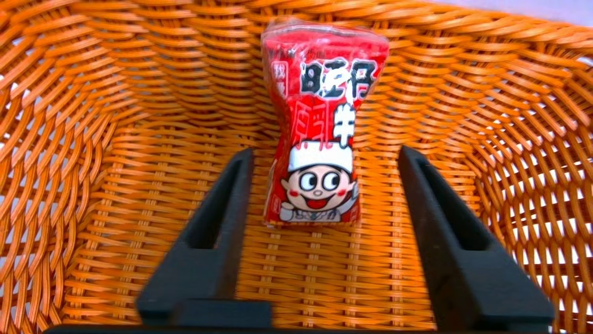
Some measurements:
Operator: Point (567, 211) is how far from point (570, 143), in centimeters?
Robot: 3.2
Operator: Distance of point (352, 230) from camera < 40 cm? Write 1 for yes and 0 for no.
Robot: 1
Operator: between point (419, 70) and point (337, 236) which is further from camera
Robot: point (337, 236)
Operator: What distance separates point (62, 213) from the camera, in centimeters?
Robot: 15.7
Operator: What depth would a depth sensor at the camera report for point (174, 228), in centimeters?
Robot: 16.9
